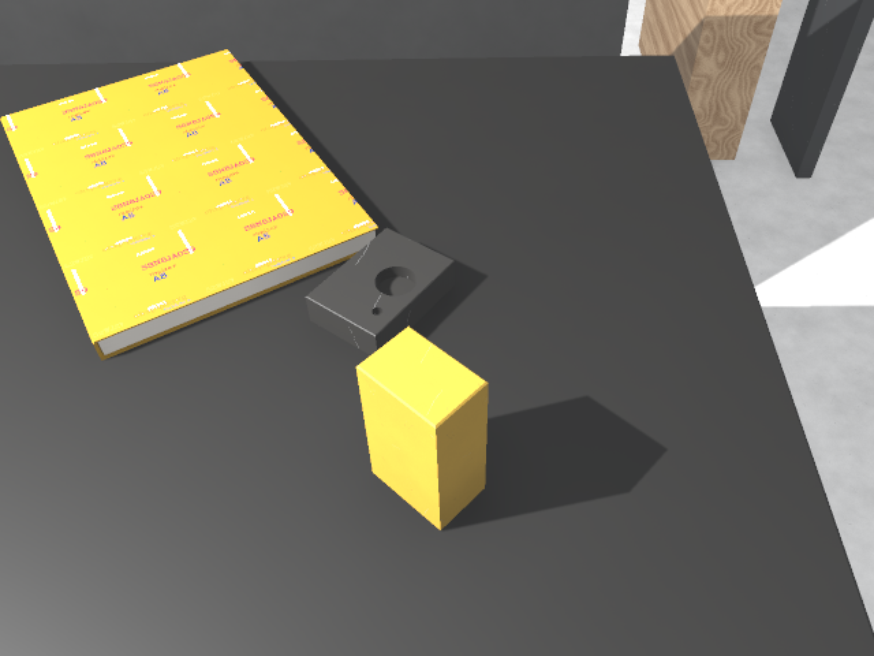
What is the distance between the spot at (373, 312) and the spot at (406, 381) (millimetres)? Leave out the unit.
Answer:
118
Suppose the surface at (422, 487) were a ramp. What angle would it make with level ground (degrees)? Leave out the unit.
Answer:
90
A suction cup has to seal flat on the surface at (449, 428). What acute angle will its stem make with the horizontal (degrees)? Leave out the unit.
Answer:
0
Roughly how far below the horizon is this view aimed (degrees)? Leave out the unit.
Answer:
48
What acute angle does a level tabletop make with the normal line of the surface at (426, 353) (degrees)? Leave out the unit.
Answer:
90
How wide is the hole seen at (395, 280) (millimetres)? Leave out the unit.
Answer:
23
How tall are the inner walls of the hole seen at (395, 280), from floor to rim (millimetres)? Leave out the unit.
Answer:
8
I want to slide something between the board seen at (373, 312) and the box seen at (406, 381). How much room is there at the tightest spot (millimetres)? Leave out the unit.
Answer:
52
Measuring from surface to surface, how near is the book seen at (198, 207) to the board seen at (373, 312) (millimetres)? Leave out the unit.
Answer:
7
